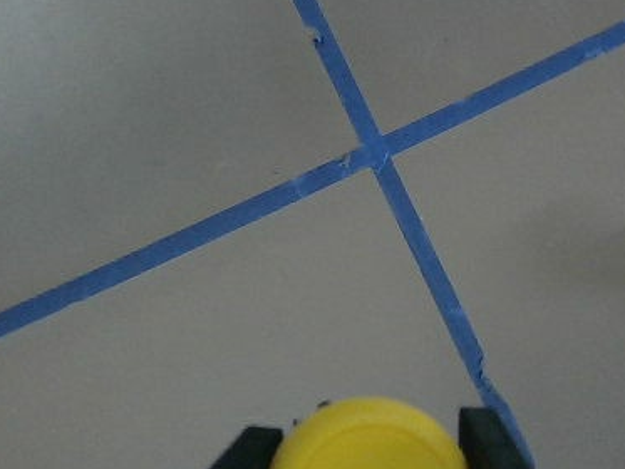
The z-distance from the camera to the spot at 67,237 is 34.0 centimetres.
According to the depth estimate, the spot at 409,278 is 35.3 centimetres from the camera.
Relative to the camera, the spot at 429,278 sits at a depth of 35.4 centimetres.
